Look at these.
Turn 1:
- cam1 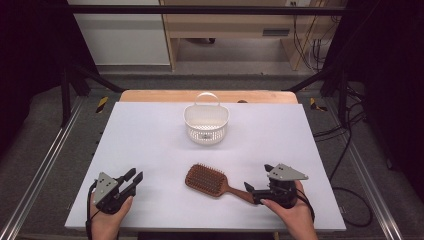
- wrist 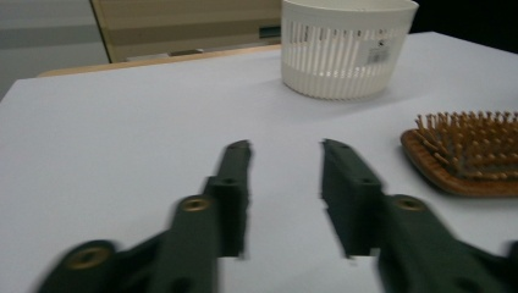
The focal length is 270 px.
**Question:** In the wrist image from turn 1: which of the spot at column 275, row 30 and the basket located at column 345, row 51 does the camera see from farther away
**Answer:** The spot at column 275, row 30

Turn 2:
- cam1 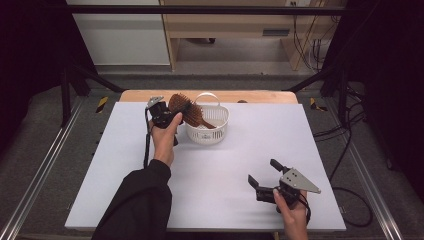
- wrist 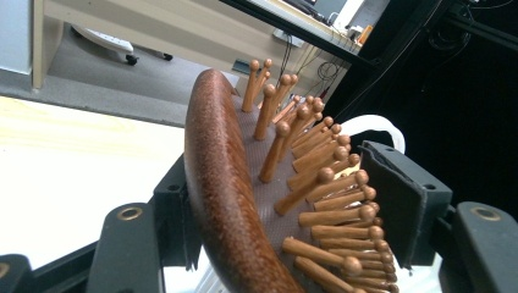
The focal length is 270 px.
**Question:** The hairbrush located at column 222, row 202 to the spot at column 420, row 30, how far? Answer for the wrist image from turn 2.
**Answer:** About 1409 mm

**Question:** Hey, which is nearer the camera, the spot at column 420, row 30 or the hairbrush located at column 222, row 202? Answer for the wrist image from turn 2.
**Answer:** The hairbrush located at column 222, row 202

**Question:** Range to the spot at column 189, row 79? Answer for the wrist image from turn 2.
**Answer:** About 1837 mm

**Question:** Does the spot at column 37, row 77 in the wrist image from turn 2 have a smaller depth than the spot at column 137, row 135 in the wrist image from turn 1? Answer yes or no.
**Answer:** No

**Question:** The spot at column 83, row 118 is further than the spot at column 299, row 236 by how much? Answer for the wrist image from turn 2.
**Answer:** About 217 mm

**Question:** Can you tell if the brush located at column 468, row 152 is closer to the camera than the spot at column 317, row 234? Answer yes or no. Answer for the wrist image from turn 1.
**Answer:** No

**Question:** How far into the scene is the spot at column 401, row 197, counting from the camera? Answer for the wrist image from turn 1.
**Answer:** About 72 mm

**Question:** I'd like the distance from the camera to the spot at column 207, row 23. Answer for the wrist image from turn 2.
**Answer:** About 1172 mm

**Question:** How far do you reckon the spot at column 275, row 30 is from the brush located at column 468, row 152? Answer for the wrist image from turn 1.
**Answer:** About 1526 mm

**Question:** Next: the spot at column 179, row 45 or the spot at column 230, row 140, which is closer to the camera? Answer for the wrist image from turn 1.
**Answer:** The spot at column 230, row 140

